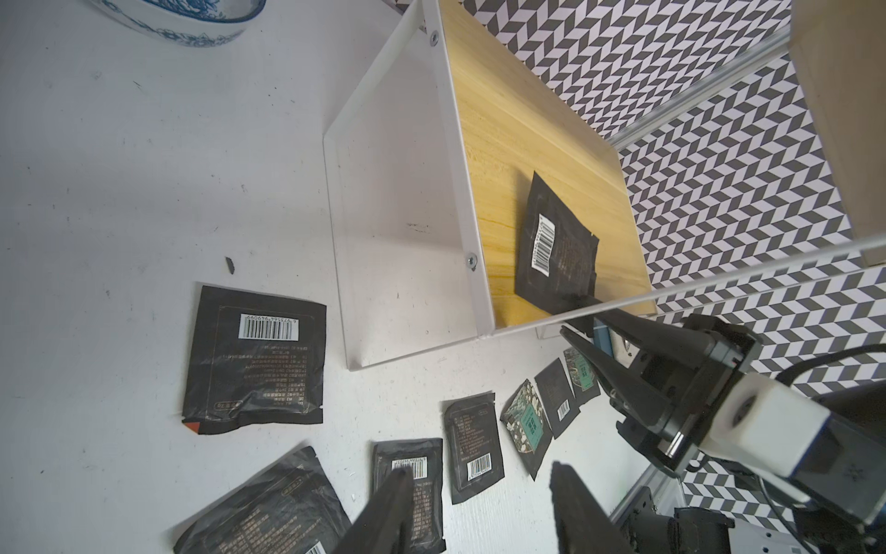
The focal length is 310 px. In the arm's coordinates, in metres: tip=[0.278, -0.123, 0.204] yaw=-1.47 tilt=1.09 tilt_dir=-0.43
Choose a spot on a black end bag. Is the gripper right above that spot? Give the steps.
Black end bag: at (260, 335)
Going straight down, the gripper lands at: (281, 449)
Offset right in the picture ≈ -0.030 m
Offset up in the picture ≈ 0.070 m
Picture right, in the arm's axes = (cos(yaw), sin(yaw)) = (cos(-1.47), sin(-1.47)) = (0.101, -0.995)
Picture up, in the arm's axes = (-sin(yaw), cos(yaw)) = (0.995, 0.101)
Move = offset right × picture right + offset up × picture up = -0.030 × (0.101, -0.995) + 0.070 × (0.995, 0.101) = (0.067, 0.037) m
New position = tip + move = (0.278, -0.123) + (0.067, 0.037) = (0.345, -0.086) m
Length of the move = √(0.067² + 0.037²) = 0.077 m
Lined up (within 0.02 m)? 0.077 ≥ 0.02, so no
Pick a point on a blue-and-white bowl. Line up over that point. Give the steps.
Blue-and-white bowl: at (186, 21)
Going straight down, the gripper lands at: (281, 449)
Offset right in the picture ≈ -0.117 m
Offset up in the picture ≈ 0.230 m
Picture right, in the arm's axes = (cos(yaw), sin(yaw)) = (cos(-1.47), sin(-1.47)) = (0.101, -0.995)
Picture up, in the arm's axes = (-sin(yaw), cos(yaw)) = (0.995, 0.101)
Move = offset right × picture right + offset up × picture up = -0.117 × (0.101, -0.995) + 0.230 × (0.995, 0.101) = (0.217, 0.140) m
New position = tip + move = (0.278, -0.123) + (0.217, 0.140) = (0.495, 0.017) m
Length of the move = √(0.217² + 0.140²) = 0.258 m
Lined up before the move (within 0.02 m)? 0.258 ≥ 0.02, so no
